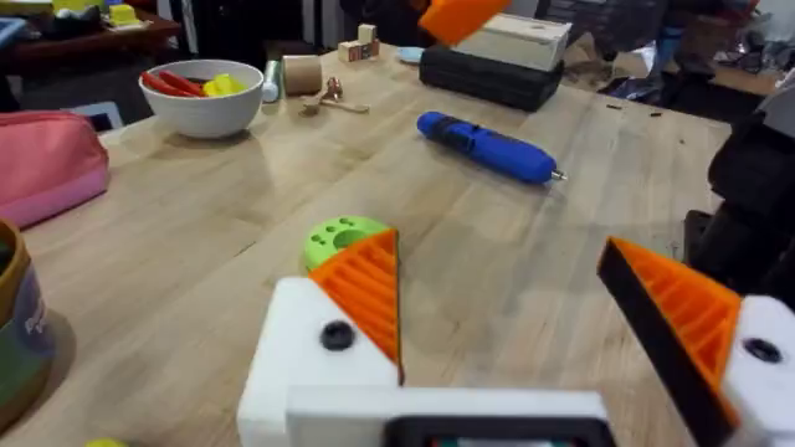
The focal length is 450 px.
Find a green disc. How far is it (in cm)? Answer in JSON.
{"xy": [343, 230], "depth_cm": 43.5}
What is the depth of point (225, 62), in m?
0.649
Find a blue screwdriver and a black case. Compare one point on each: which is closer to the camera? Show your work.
Blue screwdriver: pixel (498, 150), depth: about 57.3 cm
Black case: pixel (514, 86), depth: about 76.0 cm
Comparison: 57.3 < 76.0
Closer to the camera: blue screwdriver
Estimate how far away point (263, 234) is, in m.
0.454
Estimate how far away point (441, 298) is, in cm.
40.1
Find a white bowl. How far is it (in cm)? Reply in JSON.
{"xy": [203, 117], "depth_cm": 55.4}
